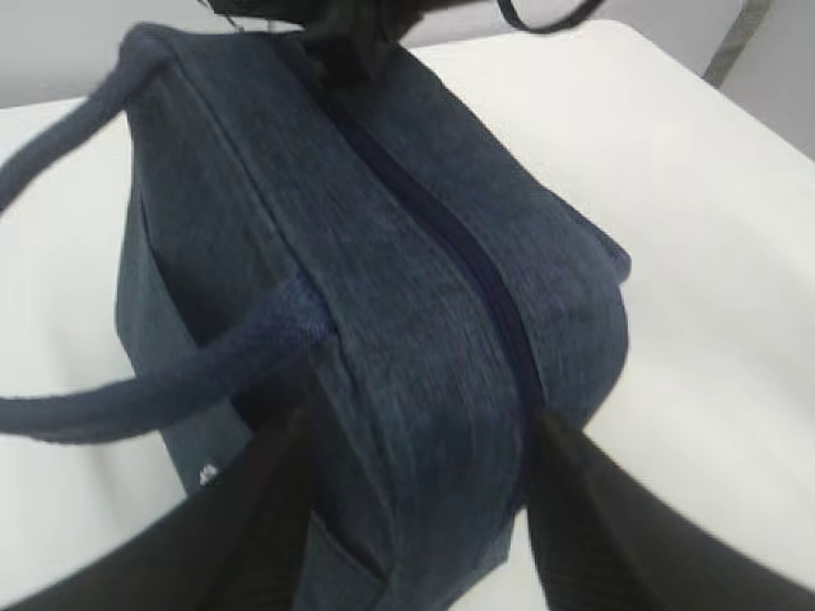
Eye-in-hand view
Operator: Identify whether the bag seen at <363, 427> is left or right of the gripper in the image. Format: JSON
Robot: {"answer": "left"}
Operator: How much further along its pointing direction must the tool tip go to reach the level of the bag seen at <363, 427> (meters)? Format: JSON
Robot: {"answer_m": 0.016}
